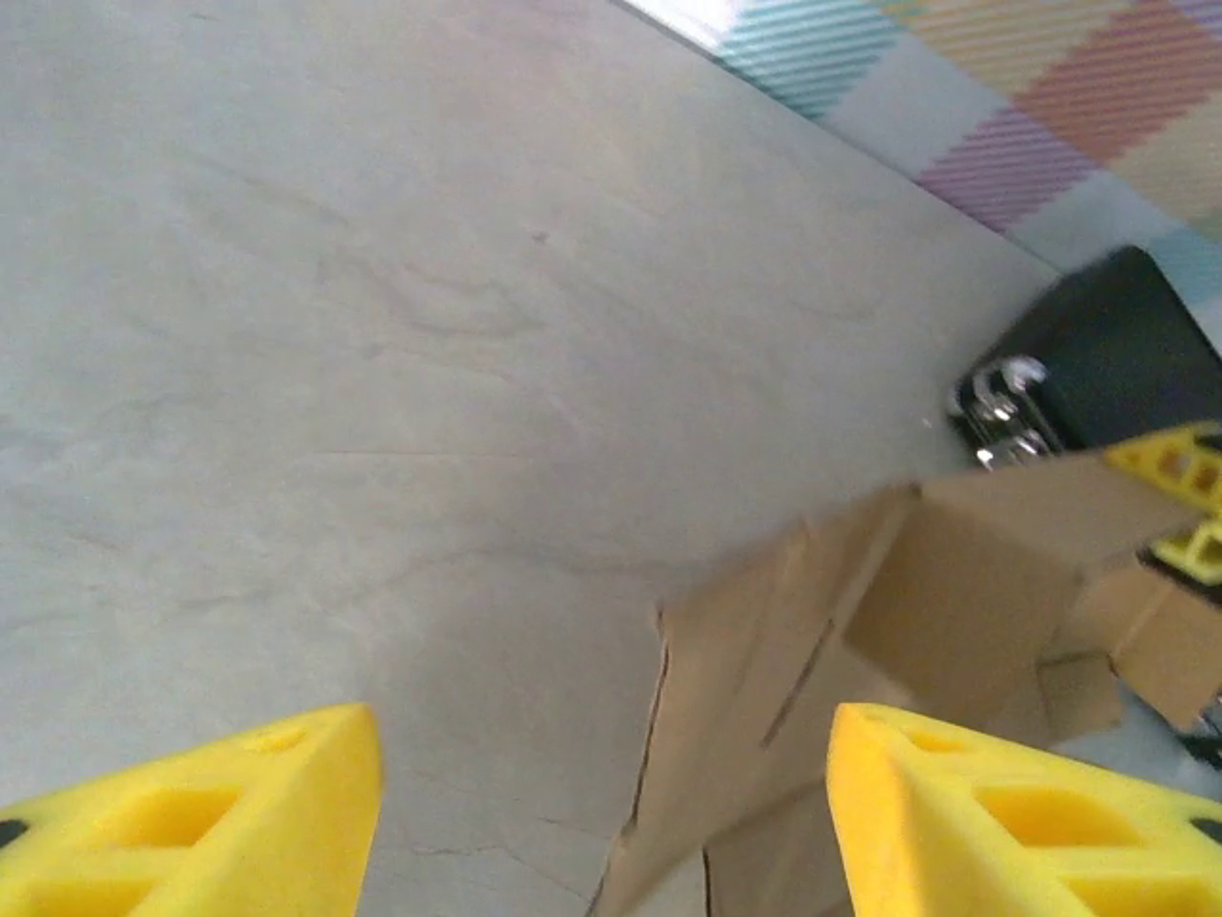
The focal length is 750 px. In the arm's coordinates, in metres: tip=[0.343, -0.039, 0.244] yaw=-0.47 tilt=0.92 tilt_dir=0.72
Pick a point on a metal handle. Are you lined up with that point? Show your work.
Metal handle: at (997, 405)
Spot straight below the gripper: (342, 751)
Gap right in the image ≈ 0.342 m
Gap up in the image ≈ 0.190 m
Image right, in the arm's axes = (cos(yaw), sin(yaw)) = (cos(-0.47), sin(-0.47)) = (0.892, -0.453)
Image up, in the arm's axes = (-sin(yaw), cos(yaw)) = (0.453, 0.892)
Move = gap right × image right + gap up × image up = 0.342 × (0.892, -0.453) + 0.190 × (0.453, 0.892) = (0.391, 0.015) m
Target = tip + move = (0.343, -0.039) + (0.391, 0.015) = (0.734, -0.024) m
Length of the move = √(0.391² + 0.015²) = 0.391 m
Lined up (within 0.02 m)? 0.391 ≥ 0.02, so no
